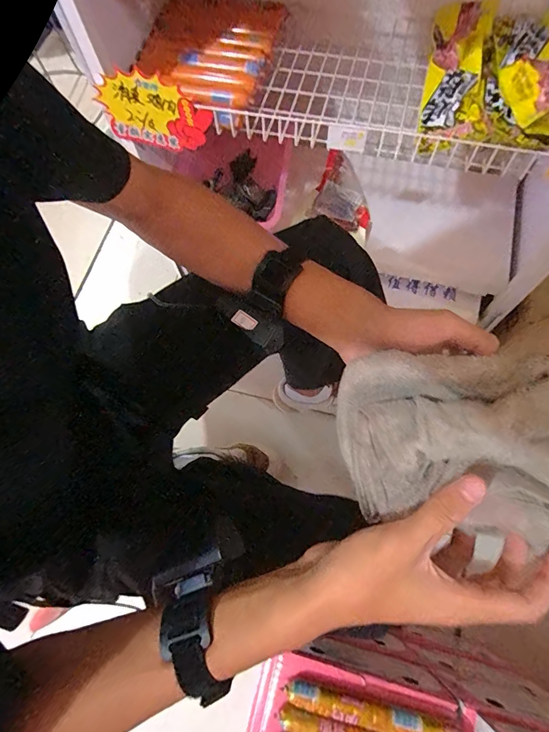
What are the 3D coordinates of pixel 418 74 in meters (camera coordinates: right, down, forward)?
(0.210, -0.426, 0.563)

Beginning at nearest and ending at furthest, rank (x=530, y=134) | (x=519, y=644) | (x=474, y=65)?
(x=530, y=134)
(x=474, y=65)
(x=519, y=644)

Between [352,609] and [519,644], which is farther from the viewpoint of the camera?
[519,644]

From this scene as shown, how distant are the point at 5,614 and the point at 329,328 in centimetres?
38.7

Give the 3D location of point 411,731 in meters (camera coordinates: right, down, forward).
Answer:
(0.138, 0.369, 0.390)

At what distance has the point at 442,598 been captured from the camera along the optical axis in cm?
22.5

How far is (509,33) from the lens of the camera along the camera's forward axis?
0.51m

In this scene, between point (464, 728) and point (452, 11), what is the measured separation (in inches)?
34.40

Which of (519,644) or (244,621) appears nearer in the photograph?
(244,621)

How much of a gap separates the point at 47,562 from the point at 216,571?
0.21m

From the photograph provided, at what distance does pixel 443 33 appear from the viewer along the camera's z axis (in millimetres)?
527

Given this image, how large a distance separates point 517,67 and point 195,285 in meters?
0.49

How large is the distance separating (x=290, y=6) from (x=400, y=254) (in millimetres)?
430

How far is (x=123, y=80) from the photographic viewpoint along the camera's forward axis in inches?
18.54

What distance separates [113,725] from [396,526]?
21.6 centimetres

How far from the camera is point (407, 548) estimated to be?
0.23 meters

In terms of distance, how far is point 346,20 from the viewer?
60.6cm

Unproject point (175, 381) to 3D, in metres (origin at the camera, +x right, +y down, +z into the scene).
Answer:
(-0.135, 0.021, 0.524)

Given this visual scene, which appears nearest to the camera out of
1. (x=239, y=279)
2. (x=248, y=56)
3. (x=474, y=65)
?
(x=239, y=279)

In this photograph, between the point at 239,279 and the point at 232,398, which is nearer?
the point at 239,279

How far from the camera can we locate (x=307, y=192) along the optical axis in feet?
2.48

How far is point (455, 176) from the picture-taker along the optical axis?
2.532ft

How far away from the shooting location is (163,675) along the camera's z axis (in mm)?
243
